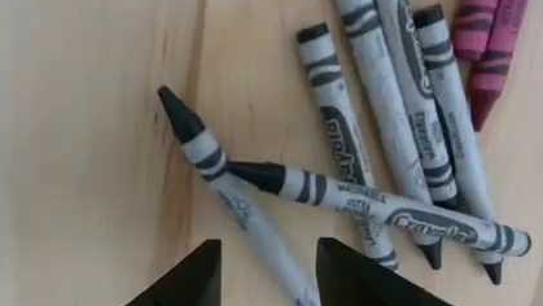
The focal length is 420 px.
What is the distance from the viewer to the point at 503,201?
13.9 centimetres

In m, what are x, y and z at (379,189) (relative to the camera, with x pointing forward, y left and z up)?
(0.121, -0.030, -0.011)

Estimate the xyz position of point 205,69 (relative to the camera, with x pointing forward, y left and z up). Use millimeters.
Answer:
(108, 17, 21)

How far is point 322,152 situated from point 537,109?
69mm

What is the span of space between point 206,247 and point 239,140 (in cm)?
3.1

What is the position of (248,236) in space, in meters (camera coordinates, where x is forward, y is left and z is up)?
(0.118, 0.007, -0.024)

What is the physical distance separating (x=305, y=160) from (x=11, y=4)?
8.3 cm

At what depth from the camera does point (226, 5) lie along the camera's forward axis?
0.350 feet

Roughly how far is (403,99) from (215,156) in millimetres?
52

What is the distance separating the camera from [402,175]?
0.121 m

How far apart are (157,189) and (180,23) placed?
0.043 meters

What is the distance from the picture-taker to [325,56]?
0.108 meters

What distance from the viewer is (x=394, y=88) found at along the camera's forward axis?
0.114m

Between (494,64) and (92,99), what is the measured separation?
10.7 centimetres

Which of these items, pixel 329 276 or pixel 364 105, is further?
pixel 364 105

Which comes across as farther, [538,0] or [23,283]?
[538,0]

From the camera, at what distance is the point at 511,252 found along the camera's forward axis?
13.0 cm

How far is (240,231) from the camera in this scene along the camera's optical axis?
4.67 inches

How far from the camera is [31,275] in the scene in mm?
107

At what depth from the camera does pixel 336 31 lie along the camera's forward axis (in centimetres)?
11.3
